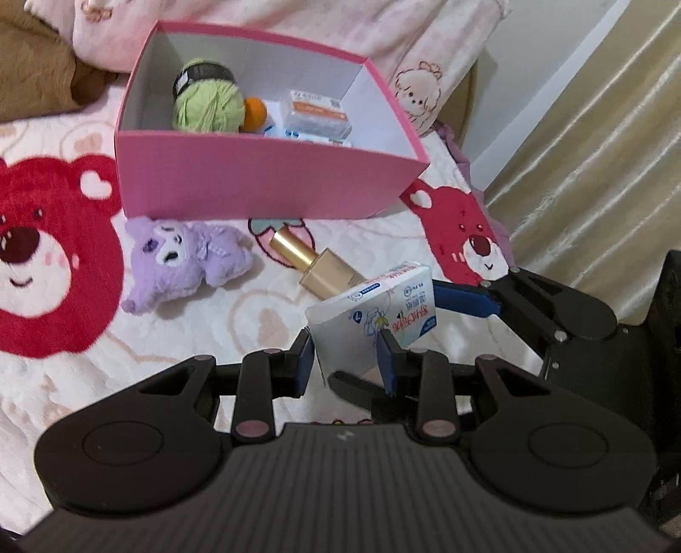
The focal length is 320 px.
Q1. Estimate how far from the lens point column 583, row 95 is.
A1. 509 mm

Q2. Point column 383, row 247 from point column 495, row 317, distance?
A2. 190 mm

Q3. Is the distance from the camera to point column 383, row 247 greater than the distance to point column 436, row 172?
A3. no

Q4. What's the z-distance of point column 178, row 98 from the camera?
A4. 263 mm

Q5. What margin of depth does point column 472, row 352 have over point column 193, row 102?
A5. 89 mm

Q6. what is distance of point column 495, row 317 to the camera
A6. 397 mm

